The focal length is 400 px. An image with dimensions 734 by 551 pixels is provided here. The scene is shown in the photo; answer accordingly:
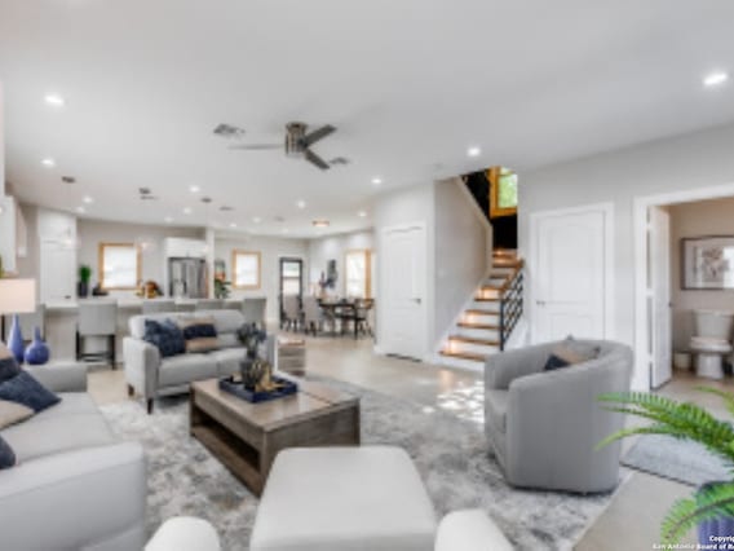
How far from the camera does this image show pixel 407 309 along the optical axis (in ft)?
21.2

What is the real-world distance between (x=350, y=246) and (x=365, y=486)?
10.3m

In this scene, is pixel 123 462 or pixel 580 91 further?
pixel 580 91

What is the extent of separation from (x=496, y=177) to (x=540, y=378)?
6.70 m

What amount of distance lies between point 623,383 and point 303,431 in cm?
192

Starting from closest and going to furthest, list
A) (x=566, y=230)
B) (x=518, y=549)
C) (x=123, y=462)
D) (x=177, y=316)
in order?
(x=123, y=462) → (x=518, y=549) → (x=177, y=316) → (x=566, y=230)

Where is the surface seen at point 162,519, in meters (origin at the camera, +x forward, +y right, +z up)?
(2.07, -1.08, -1.28)

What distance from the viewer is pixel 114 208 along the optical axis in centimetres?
789

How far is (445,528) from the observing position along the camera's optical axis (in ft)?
3.57

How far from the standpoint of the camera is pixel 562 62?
2.84 meters

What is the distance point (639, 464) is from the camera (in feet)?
9.22

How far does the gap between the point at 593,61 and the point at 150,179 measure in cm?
547

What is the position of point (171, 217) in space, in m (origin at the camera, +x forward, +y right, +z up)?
(9.13, -4.54, 1.33)

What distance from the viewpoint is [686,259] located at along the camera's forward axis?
19.1ft

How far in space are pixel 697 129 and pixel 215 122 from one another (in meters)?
4.77

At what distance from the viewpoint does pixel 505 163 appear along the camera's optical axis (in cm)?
525

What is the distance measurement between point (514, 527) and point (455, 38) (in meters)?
2.79

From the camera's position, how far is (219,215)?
8.74m

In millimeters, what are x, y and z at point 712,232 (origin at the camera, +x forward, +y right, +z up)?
(5618, 4628, 583)

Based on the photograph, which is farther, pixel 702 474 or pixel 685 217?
pixel 685 217

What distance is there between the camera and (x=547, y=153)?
4.86 meters

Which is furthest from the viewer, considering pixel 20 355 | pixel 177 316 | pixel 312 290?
pixel 312 290
